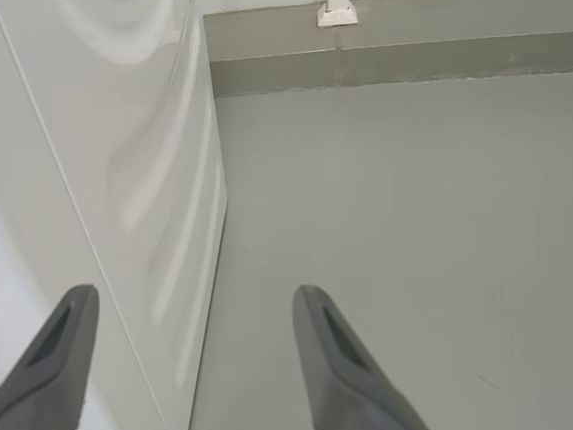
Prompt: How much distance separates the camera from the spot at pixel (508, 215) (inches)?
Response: approximately 26.0 inches

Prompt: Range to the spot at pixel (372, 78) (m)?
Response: approximately 0.888 meters

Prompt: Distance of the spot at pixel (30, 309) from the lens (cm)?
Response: approximately 18.6 centimeters

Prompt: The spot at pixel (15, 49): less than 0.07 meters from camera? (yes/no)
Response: no

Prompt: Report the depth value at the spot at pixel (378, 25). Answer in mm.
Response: approximately 911 millimeters

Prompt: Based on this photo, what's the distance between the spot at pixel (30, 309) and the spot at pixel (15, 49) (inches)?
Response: approximately 4.1 inches

